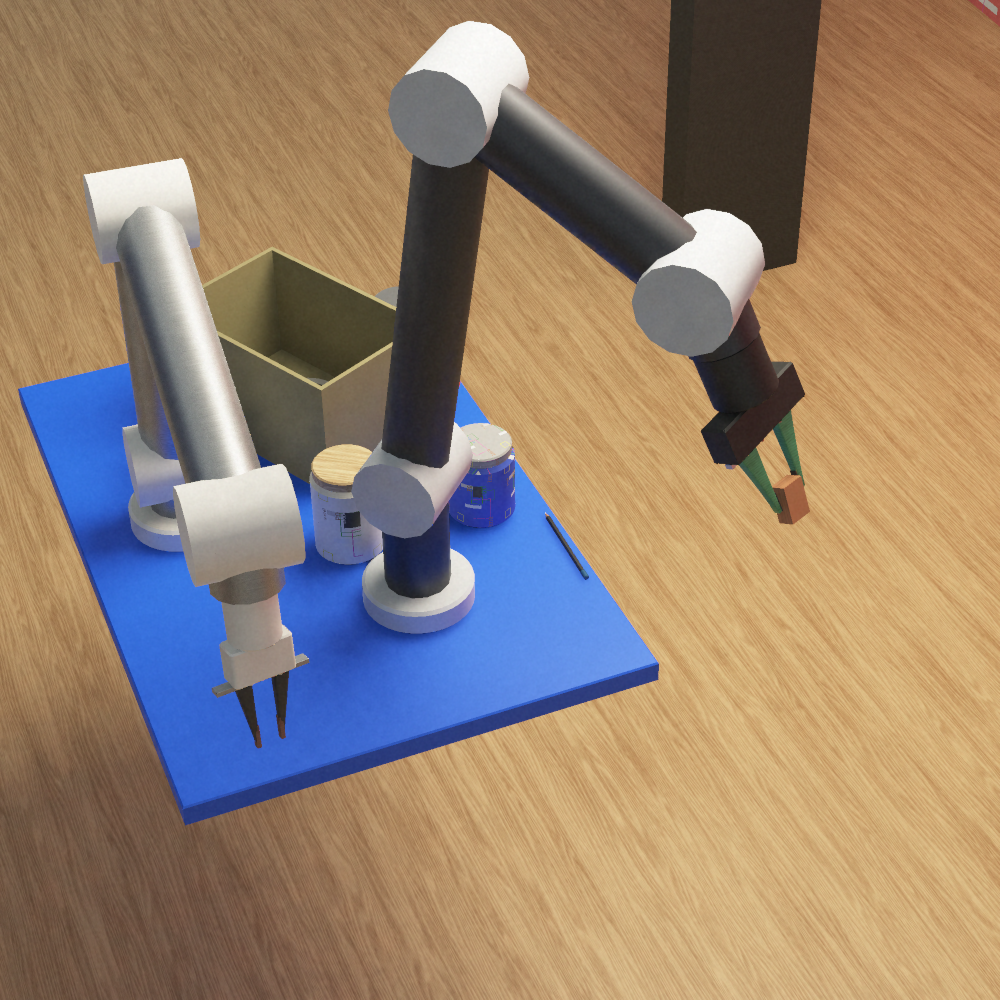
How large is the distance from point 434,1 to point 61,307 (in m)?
1.726

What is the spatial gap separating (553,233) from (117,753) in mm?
1796

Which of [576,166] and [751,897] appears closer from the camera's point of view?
[576,166]

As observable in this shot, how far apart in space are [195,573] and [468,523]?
645 mm

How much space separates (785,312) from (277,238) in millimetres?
1171

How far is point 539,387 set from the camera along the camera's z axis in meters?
4.016

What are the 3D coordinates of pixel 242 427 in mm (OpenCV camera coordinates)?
(-265, -74, 2015)

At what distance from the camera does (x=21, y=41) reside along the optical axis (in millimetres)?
5305

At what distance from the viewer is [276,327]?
281.5 centimetres

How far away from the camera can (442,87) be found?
74.72 inches

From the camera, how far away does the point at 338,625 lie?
2.382 metres

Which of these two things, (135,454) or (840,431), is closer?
(135,454)

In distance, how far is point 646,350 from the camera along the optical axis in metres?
4.116

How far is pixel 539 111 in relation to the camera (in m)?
1.945

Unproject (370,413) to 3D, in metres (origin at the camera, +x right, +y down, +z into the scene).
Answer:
(-0.170, -0.113, 2.573)

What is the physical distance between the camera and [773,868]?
9.885ft
